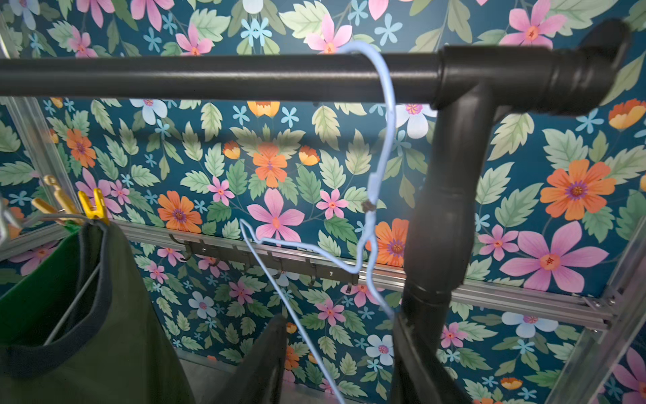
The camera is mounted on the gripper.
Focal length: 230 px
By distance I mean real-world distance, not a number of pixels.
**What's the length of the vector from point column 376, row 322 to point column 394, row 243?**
approx. 204 mm

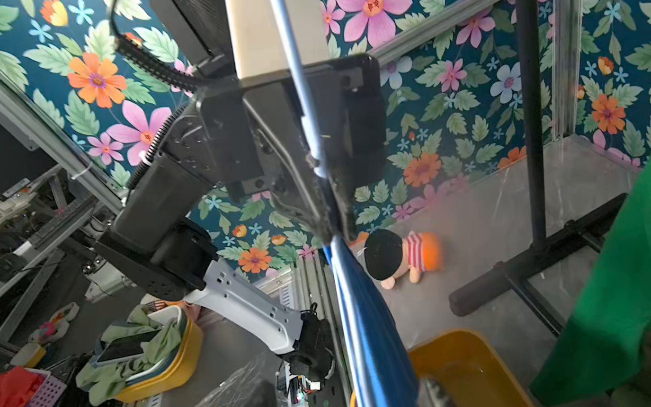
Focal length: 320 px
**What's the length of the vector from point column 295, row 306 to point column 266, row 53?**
approx. 730 mm

